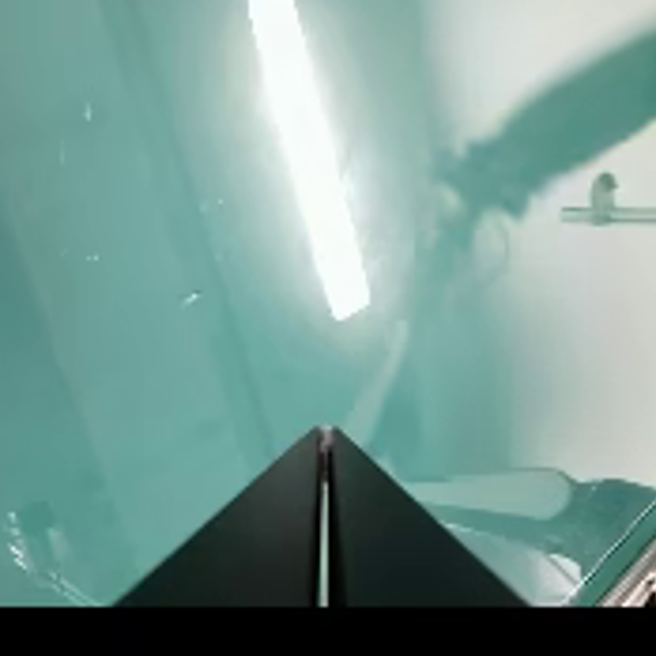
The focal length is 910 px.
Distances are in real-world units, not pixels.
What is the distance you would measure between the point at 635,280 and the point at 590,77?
0.541 feet

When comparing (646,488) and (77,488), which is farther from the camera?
(646,488)

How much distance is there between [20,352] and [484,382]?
313 mm

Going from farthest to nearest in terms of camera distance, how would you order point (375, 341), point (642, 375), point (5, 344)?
point (642, 375), point (375, 341), point (5, 344)

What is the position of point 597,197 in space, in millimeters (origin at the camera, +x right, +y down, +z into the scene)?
(198, -96, 664)

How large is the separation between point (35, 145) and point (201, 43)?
0.100 m

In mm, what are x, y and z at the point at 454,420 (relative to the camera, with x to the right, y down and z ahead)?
(80, 59, 579)

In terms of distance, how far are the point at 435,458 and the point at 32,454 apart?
26.3 cm

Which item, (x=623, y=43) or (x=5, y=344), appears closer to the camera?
(x=5, y=344)

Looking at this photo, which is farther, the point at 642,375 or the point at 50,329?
the point at 642,375

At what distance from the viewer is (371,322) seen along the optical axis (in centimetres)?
52.4

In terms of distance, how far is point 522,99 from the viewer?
59.6 cm

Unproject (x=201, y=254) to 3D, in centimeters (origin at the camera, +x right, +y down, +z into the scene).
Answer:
(-6.2, -3.6, 44.4)

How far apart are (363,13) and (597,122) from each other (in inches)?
9.35

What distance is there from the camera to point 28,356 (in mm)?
391

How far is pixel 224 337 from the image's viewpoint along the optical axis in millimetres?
457

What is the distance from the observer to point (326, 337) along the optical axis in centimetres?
50.2

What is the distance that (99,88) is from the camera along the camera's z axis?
402 mm

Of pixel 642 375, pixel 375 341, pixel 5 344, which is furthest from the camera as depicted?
pixel 642 375

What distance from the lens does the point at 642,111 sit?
27.36 inches

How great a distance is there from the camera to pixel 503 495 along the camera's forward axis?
0.619 meters

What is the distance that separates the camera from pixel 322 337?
1.640 ft

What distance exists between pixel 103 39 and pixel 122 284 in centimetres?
11.0
